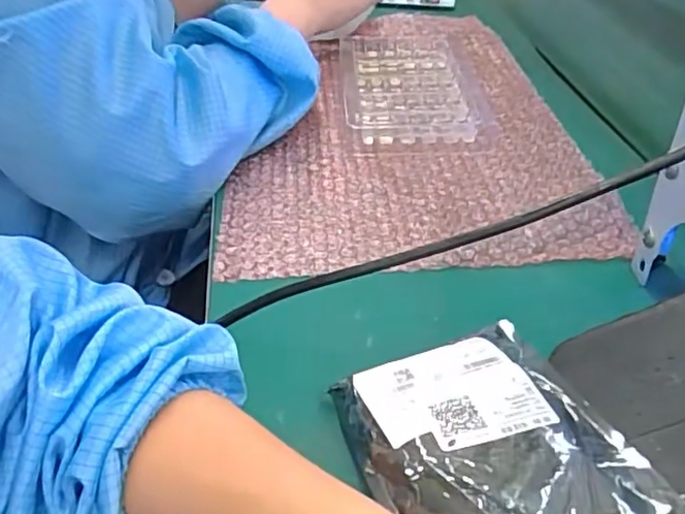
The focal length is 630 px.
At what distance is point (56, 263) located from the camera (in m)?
0.31

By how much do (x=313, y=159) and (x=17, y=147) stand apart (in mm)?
220

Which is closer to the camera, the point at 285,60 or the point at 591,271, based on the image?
the point at 591,271

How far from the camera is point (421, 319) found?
389mm

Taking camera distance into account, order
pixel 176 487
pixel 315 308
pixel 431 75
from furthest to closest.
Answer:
1. pixel 431 75
2. pixel 315 308
3. pixel 176 487

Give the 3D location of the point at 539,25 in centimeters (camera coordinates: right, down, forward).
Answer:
(29.7, -35.0, 95.6)

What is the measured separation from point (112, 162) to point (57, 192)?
0.211 feet

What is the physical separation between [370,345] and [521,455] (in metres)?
0.11

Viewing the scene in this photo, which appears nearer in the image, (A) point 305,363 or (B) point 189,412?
(B) point 189,412

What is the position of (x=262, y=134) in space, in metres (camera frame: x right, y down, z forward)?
(-0.066, -0.102, 0.526)

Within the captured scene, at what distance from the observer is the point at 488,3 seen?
0.93m

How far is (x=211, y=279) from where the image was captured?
1.366 feet

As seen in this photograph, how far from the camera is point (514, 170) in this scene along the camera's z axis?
0.51 metres

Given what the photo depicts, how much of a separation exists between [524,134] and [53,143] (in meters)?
0.38

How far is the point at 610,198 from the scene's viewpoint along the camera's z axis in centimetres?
46.6

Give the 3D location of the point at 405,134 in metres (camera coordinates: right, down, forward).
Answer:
(0.054, -0.105, 0.542)

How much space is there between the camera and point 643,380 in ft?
1.02

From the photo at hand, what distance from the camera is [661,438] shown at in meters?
0.29

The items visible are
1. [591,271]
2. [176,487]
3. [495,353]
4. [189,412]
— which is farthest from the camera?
[591,271]

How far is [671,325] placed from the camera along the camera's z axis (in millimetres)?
325

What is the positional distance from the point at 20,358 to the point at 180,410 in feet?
0.22

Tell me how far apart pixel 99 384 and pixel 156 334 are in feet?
0.11

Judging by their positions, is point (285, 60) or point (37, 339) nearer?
point (37, 339)
